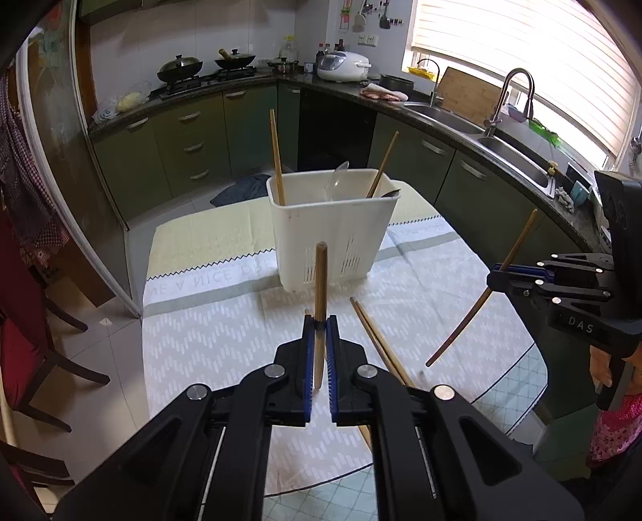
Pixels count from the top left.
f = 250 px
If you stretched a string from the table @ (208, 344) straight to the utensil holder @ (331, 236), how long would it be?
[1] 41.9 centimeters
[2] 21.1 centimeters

[2] 21.1 centimeters

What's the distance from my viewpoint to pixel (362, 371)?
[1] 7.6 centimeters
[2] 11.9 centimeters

[1] 7.6 centimeters

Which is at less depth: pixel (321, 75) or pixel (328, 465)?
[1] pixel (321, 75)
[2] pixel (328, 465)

[2] pixel (328, 465)

